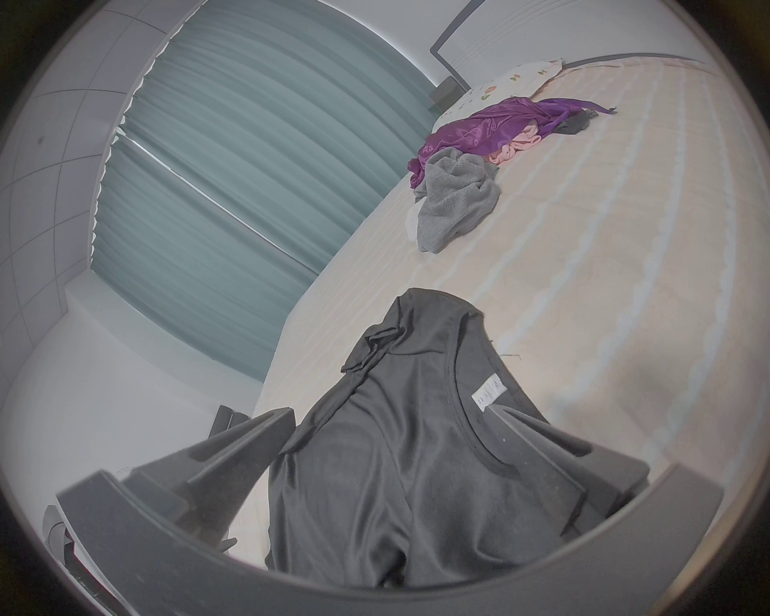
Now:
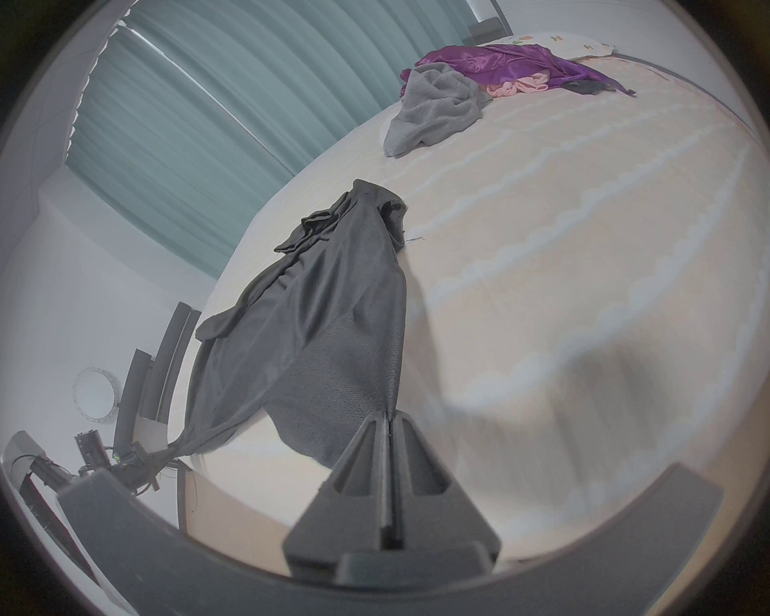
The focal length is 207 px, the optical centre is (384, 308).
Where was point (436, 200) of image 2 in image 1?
[511, 300]
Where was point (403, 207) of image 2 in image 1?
[479, 314]
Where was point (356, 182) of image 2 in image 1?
[412, 291]
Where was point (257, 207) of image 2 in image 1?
[286, 308]
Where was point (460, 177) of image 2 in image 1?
[522, 269]
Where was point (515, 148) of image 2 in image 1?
[558, 224]
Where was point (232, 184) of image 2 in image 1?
[259, 289]
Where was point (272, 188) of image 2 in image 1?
[298, 288]
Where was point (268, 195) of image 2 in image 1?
[295, 295]
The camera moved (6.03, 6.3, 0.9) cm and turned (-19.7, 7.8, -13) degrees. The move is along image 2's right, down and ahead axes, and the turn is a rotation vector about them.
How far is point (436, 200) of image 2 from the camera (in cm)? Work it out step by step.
In image 1: (511, 300)
Lens distortion: too large to triangulate
Depth by eye ≈ 20.3 cm
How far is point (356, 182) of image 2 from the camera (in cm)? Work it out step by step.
In image 1: (412, 291)
Lens distortion: too large to triangulate
Depth by eye ≈ 27.1 cm
